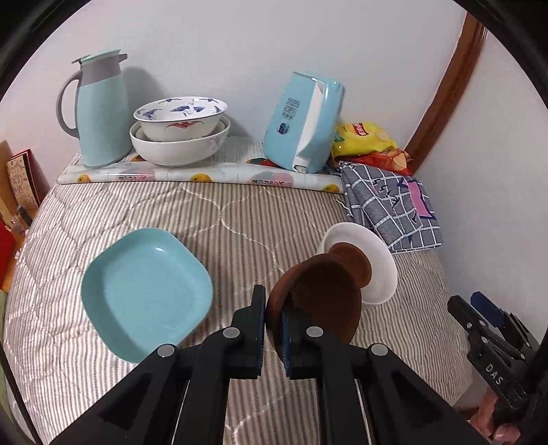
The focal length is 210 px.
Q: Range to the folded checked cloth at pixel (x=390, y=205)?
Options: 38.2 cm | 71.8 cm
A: 38.2 cm
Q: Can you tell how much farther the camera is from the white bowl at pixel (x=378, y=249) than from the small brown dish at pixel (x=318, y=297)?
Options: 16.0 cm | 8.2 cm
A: 16.0 cm
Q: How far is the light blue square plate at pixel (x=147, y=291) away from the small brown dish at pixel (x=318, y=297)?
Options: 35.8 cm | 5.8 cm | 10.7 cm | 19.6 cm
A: 19.6 cm
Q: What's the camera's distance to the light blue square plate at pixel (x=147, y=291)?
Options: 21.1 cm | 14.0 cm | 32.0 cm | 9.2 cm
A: 21.1 cm
